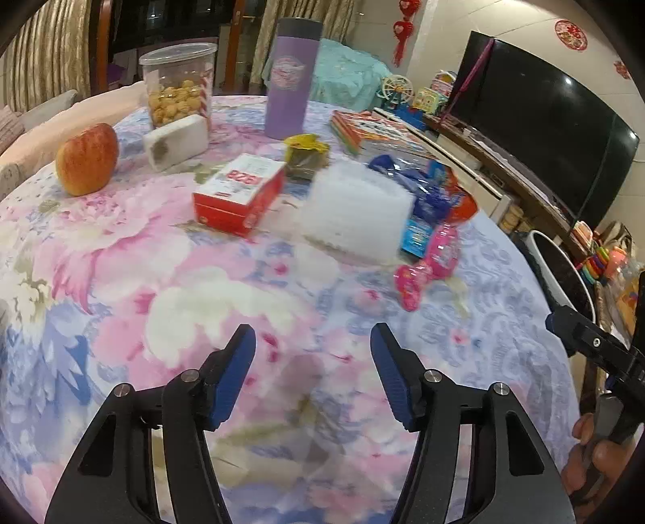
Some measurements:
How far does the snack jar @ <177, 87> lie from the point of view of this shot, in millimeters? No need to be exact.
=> 216
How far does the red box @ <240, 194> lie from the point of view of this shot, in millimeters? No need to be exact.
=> 179
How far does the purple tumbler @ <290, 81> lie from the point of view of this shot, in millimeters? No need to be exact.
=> 272
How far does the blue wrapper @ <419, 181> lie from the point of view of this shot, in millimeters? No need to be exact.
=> 226
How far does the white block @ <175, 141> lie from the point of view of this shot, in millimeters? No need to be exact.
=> 235
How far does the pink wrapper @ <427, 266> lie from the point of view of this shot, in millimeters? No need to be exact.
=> 187
